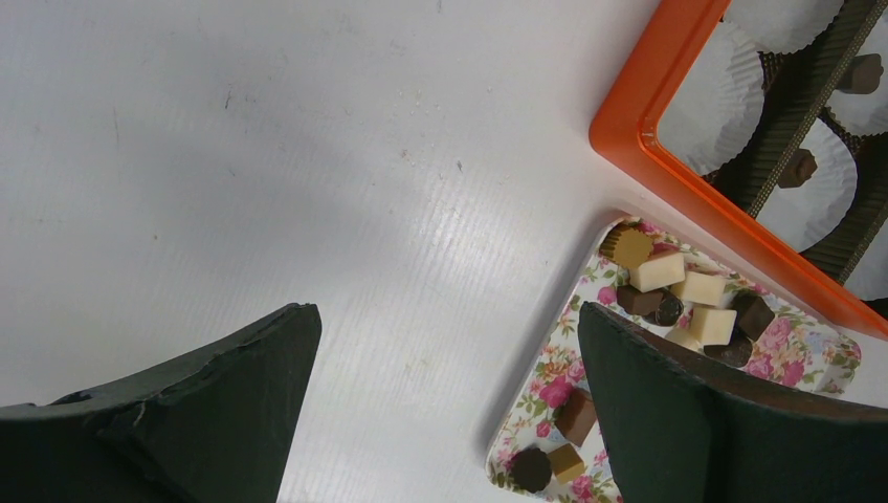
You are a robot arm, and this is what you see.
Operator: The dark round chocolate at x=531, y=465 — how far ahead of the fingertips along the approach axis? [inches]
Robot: 0.5
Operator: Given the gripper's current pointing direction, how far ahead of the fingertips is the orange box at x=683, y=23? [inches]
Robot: 7.3
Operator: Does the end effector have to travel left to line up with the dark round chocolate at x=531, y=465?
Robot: no
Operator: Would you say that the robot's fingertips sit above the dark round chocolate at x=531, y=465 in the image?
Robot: yes
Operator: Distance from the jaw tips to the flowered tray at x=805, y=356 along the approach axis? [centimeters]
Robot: 10.3
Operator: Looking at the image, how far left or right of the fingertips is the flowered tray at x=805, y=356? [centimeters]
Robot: 31.1 right
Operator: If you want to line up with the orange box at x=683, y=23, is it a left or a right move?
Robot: right
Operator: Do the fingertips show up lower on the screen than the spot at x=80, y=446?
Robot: no
